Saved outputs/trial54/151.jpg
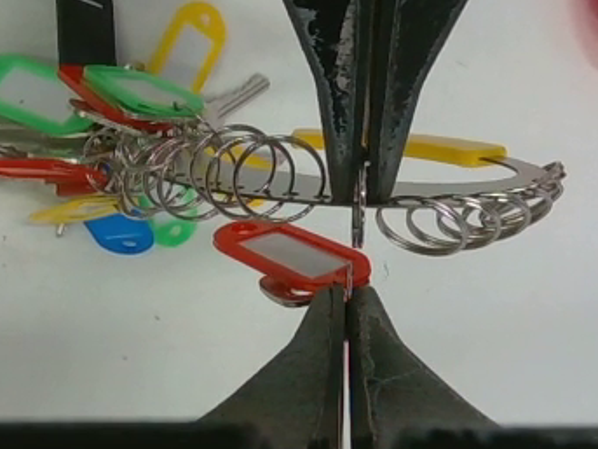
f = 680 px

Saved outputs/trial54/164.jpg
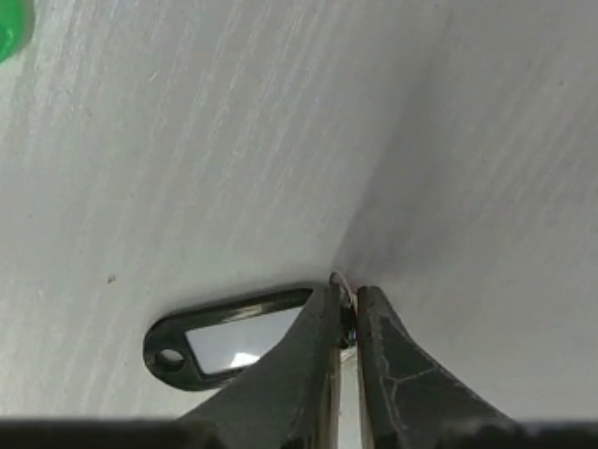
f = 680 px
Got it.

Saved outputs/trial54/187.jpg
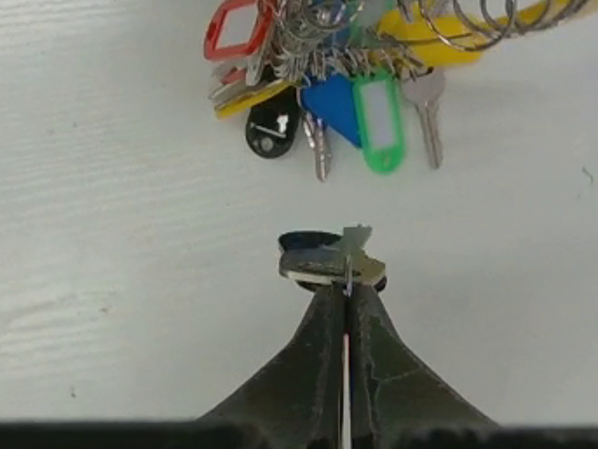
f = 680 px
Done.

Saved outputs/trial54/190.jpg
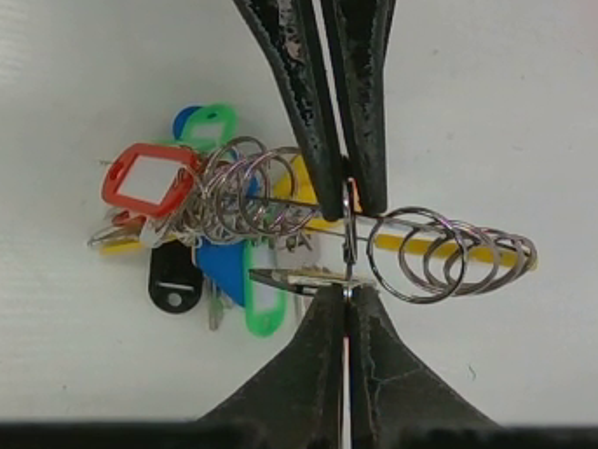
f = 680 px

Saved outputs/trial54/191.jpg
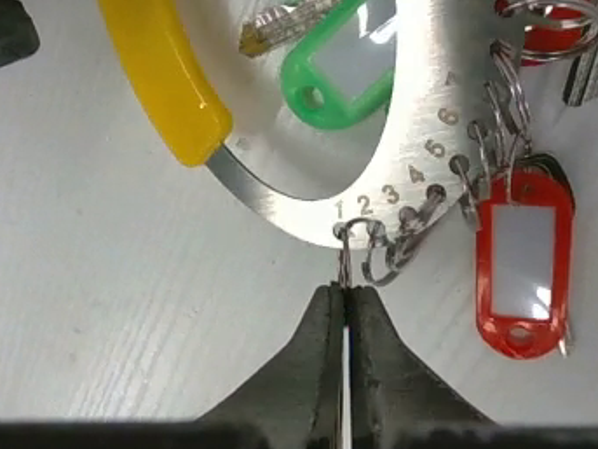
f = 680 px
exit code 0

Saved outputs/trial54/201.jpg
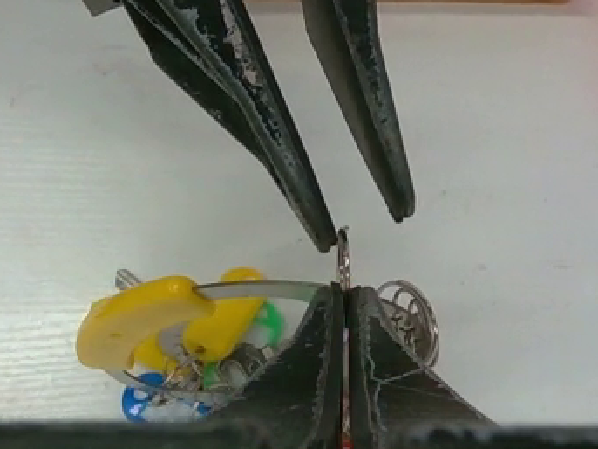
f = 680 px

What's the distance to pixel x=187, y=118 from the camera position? Pixel x=187, y=118 sits 339 millimetres from the camera.
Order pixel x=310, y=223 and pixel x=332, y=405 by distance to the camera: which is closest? Looking at pixel x=310, y=223 and pixel x=332, y=405, the camera sits closer to pixel x=332, y=405.
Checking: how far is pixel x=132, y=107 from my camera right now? The z-distance from the camera to pixel x=132, y=107 is 337 millimetres.
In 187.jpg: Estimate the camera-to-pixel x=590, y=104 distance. From where the picture was taken, pixel x=590, y=104 is about 328 millimetres away.
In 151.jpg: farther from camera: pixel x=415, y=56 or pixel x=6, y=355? Comparing how far pixel x=415, y=56 and pixel x=6, y=355 are from the camera, the farther is pixel x=6, y=355.
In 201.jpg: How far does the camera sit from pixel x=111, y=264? In camera coordinates, pixel x=111, y=264 has a depth of 301 millimetres.
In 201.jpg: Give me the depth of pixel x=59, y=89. Along the camera's viewing axis, pixel x=59, y=89 is 336 millimetres out.
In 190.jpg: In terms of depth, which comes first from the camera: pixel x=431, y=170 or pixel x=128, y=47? Comparing how far pixel x=431, y=170 and pixel x=128, y=47 are from the camera, the nearer is pixel x=128, y=47.
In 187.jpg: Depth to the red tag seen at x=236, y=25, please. Looking through the camera, the red tag seen at x=236, y=25 is about 290 millimetres away.
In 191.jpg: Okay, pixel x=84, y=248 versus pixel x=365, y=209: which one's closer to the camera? From the camera's viewpoint, the closer of pixel x=84, y=248 and pixel x=365, y=209 is pixel x=365, y=209.
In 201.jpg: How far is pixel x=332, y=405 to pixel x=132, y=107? Straight-line distance, pixel x=332, y=405 to pixel x=132, y=107: 278 millimetres.
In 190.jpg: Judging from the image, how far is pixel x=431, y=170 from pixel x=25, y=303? Straight-line distance, pixel x=431, y=170 to pixel x=25, y=303: 193 millimetres.
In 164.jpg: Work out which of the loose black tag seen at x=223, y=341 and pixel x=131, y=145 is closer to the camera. Of the loose black tag seen at x=223, y=341 and pixel x=131, y=145, nearest the camera position is pixel x=131, y=145.
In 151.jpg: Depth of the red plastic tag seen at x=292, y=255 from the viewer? The red plastic tag seen at x=292, y=255 sits 163 millimetres from the camera.
